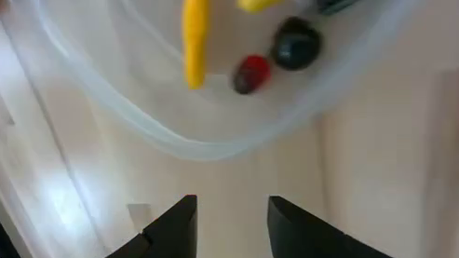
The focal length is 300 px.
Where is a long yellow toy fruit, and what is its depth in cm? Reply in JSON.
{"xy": [195, 8], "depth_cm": 15.8}
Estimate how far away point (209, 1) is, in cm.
17.1
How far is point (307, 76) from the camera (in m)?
0.17
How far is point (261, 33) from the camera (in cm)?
16.9
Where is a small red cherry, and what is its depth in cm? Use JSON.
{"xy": [253, 72], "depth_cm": 15.5}
